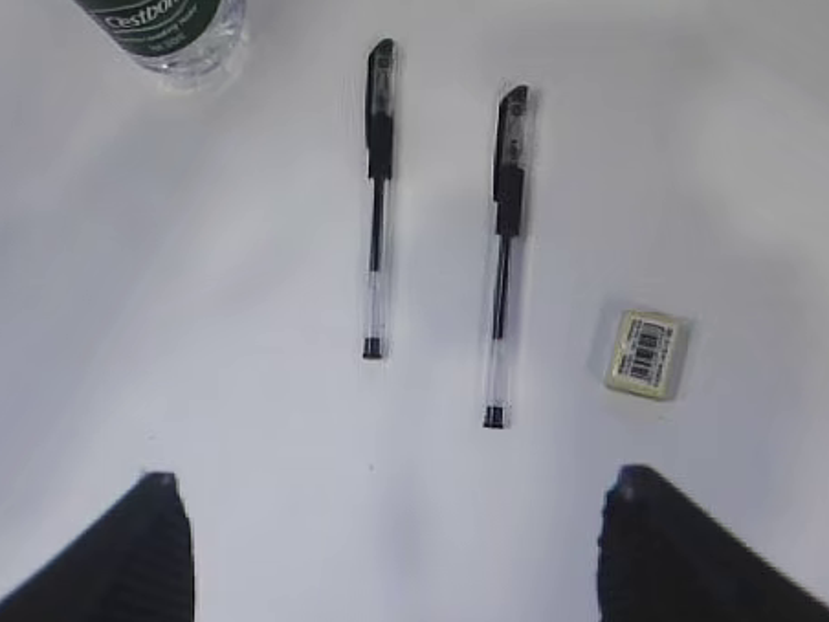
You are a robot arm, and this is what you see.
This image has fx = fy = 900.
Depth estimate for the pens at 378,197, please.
~40.4 cm
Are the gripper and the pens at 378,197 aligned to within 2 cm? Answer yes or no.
No
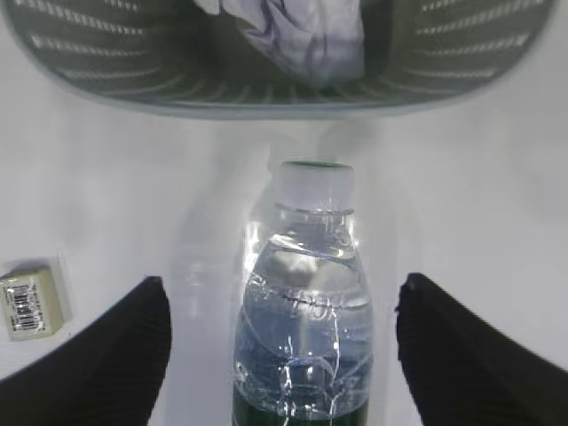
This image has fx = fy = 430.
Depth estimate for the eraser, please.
~20.7 cm
